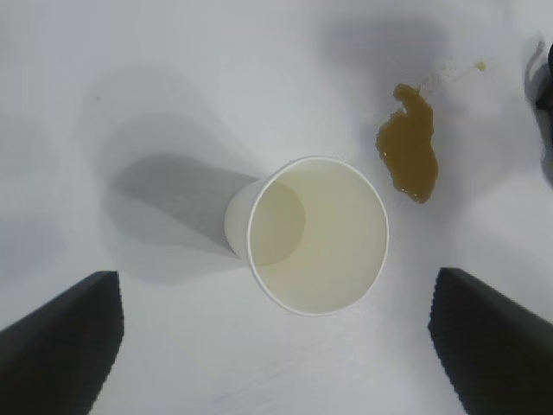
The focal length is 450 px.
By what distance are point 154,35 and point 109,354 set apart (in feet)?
0.61

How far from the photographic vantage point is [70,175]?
0.760 feet

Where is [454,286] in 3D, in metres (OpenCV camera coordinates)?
(0.043, 0.022, 0.110)

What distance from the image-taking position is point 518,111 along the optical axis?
354 millimetres

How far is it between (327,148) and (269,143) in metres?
0.04

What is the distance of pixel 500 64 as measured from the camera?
1.135 ft

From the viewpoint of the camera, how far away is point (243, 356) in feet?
0.88

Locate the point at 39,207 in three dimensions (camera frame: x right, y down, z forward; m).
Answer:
(-0.122, 0.006, 0.227)

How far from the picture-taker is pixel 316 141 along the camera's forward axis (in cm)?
28.6

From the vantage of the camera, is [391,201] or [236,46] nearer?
[236,46]

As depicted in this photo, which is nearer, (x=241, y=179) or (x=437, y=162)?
(x=241, y=179)

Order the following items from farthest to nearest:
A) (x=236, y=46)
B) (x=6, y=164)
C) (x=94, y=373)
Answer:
(x=236, y=46)
(x=6, y=164)
(x=94, y=373)

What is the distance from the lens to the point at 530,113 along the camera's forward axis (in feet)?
1.18

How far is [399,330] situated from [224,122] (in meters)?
0.19

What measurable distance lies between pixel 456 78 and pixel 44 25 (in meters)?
0.27

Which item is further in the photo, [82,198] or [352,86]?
[352,86]

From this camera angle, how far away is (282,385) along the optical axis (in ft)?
0.92

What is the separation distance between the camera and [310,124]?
0.28m

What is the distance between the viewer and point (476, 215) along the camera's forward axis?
340 mm

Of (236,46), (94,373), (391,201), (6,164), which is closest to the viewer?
(94,373)

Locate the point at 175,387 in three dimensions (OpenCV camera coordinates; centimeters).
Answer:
(-6.0, 10.8, 25.4)

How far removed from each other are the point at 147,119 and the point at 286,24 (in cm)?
10.4

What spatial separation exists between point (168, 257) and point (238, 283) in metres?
0.04
